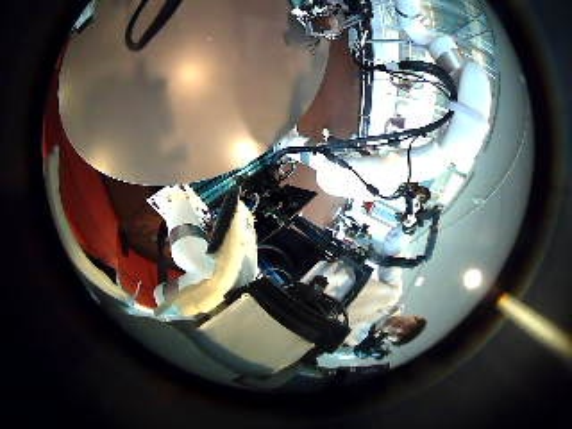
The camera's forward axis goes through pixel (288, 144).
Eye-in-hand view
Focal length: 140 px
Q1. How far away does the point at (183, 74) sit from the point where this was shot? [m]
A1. 0.203

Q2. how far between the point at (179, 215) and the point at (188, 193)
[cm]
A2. 8.1

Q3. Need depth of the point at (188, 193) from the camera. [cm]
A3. 32.3

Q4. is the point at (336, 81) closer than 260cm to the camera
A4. Yes.

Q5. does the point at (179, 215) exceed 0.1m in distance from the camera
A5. Yes.

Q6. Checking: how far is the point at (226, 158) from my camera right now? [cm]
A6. 32.6

